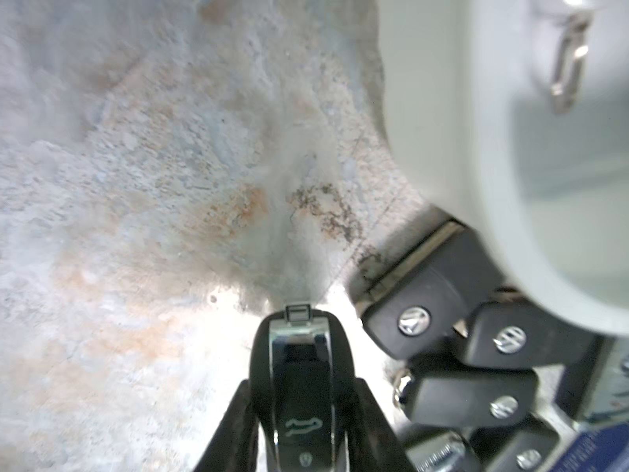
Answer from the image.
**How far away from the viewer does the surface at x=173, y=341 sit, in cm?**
11.6 centimeters

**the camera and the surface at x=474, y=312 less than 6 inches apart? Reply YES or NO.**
YES

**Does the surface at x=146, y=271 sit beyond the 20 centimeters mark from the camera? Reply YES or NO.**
NO

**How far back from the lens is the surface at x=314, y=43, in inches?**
3.5 inches

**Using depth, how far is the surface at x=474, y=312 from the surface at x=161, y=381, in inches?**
5.7 inches

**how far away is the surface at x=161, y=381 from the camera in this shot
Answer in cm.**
12.2 centimeters

